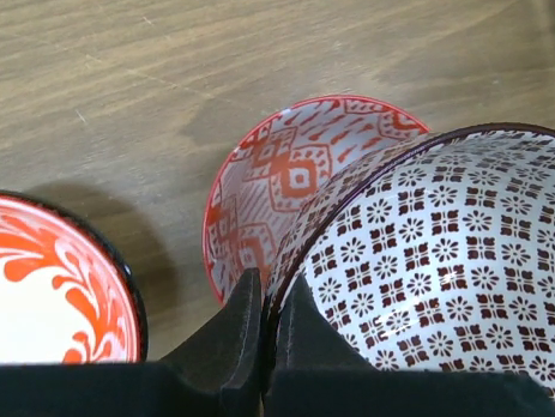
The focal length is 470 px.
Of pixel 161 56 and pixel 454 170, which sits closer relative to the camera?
pixel 454 170

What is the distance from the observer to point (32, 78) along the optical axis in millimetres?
233

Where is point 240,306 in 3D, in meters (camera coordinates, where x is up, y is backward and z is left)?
(-0.023, -0.110, 0.009)

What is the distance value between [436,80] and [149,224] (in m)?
0.173

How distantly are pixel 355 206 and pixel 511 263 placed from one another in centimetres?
6.2

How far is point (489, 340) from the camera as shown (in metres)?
0.164

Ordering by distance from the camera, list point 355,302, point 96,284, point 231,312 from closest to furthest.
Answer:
point 231,312 < point 355,302 < point 96,284

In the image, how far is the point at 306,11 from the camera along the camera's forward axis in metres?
0.247

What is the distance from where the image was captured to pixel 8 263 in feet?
0.674

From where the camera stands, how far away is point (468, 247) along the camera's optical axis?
171 millimetres

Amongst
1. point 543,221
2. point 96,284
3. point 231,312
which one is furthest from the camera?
point 96,284

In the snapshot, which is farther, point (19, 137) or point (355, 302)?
point (19, 137)

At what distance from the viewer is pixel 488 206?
0.532 ft

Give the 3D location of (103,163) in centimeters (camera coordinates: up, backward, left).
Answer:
(2.2, -23.8, 8.6)

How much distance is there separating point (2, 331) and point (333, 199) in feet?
0.574

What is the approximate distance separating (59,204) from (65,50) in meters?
0.075

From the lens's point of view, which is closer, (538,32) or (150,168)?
(150,168)

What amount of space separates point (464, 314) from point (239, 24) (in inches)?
6.94

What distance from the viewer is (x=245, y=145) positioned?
0.627 feet

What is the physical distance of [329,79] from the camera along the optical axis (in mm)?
250

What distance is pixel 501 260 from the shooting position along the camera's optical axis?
167 millimetres

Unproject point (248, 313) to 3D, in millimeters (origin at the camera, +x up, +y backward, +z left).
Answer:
(-23, -105, 6)
